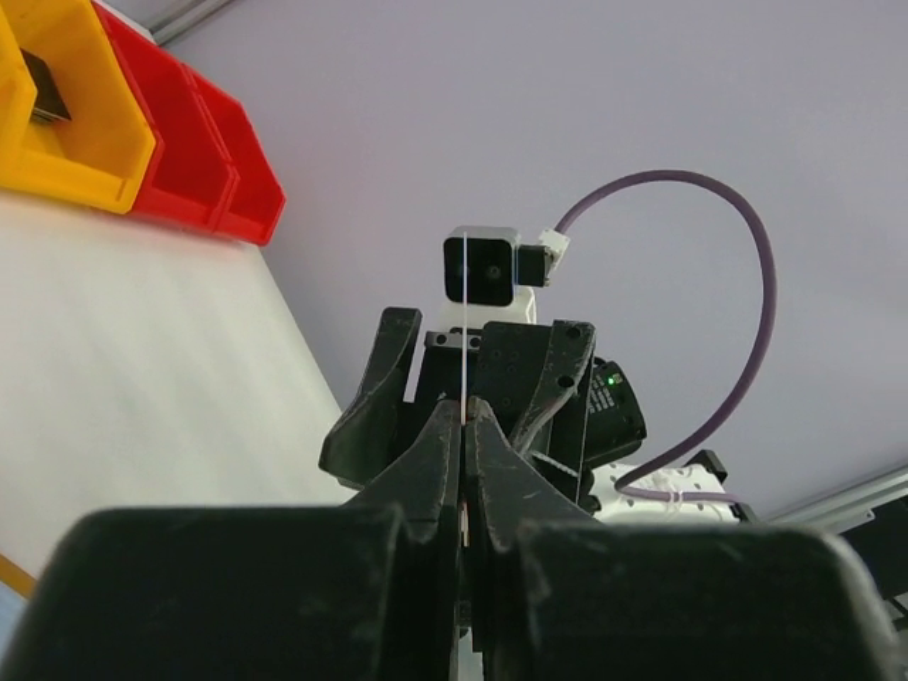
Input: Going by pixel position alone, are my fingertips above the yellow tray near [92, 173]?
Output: No
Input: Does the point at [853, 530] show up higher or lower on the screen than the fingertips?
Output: Lower
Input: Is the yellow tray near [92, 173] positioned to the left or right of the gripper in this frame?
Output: Left
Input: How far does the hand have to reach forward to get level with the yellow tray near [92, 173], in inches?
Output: Approximately 11.5 in
